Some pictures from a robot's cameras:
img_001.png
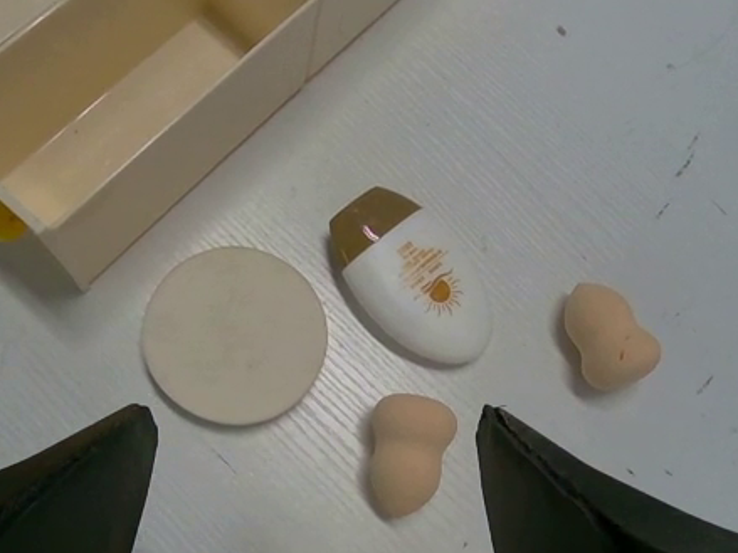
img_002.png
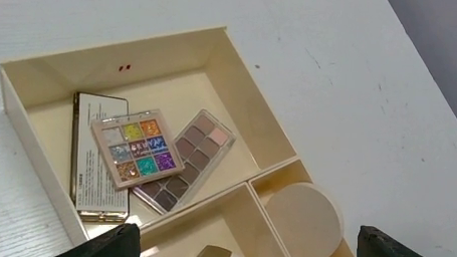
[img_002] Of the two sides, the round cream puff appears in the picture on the right.
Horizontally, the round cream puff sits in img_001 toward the left.
